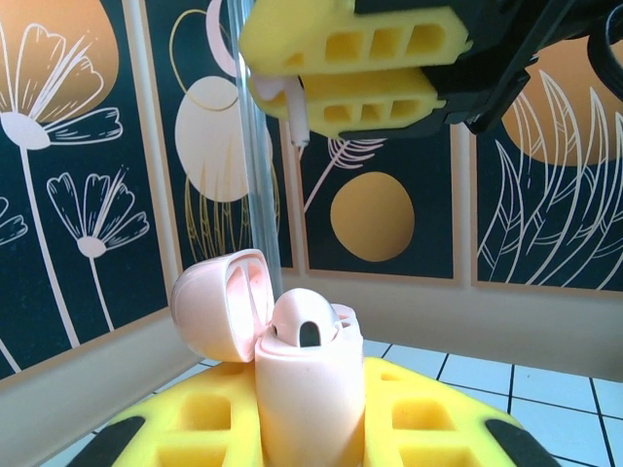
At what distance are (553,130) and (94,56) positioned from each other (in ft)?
2.28

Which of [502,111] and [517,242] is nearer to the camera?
[502,111]

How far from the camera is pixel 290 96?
0.12m

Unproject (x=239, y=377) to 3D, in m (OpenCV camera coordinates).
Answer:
(-0.014, 0.028, 0.076)

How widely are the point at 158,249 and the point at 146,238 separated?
2.9cm

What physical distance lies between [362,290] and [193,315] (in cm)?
75.1

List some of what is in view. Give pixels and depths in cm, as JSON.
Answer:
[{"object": "pink earbud", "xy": [293, 106], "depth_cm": 12.3}]

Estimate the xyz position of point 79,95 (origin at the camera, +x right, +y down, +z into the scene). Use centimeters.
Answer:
(-32.4, -19.7, 53.7)

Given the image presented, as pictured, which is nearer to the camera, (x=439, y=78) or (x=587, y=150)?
(x=439, y=78)

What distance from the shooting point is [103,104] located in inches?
22.36

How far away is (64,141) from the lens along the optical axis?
52.2 centimetres

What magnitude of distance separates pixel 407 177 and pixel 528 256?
245 millimetres

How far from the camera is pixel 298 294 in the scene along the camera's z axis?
0.238ft

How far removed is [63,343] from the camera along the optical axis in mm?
527

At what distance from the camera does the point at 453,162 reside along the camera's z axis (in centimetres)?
67.1

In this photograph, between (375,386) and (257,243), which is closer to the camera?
(375,386)

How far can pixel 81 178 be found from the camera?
544 millimetres

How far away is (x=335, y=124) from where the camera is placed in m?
0.14
